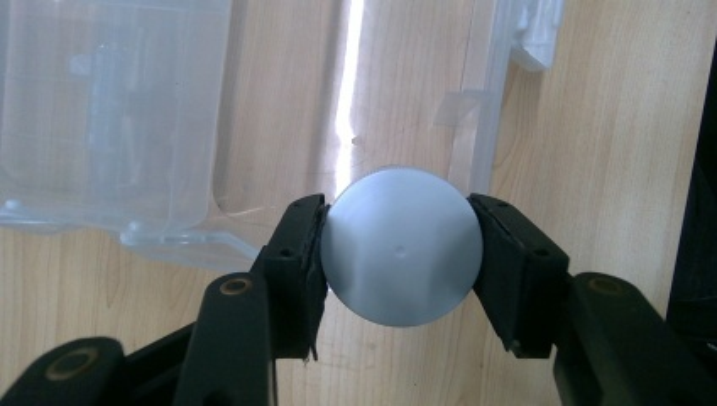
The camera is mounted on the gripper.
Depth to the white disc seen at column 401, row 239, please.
about 3.4 in
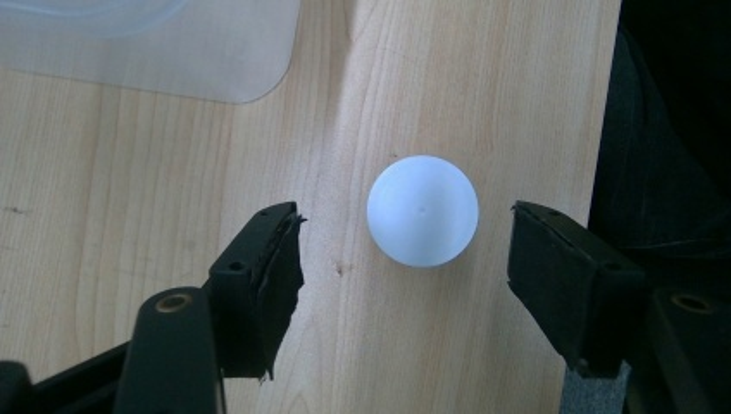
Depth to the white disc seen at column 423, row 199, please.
about 5.3 in
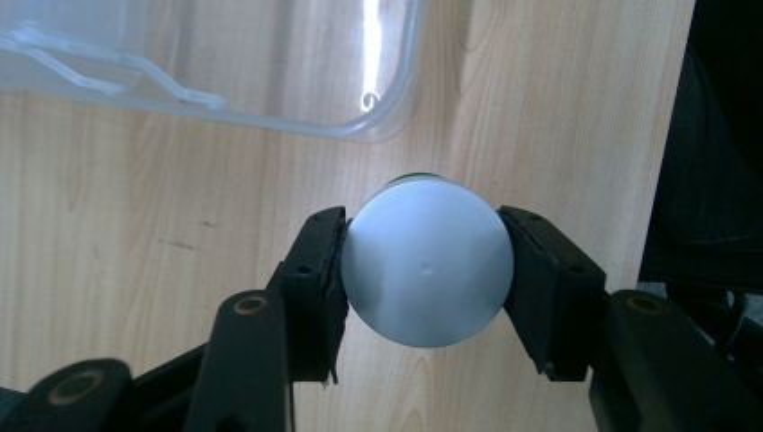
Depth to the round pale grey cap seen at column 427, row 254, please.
about 3.5 in
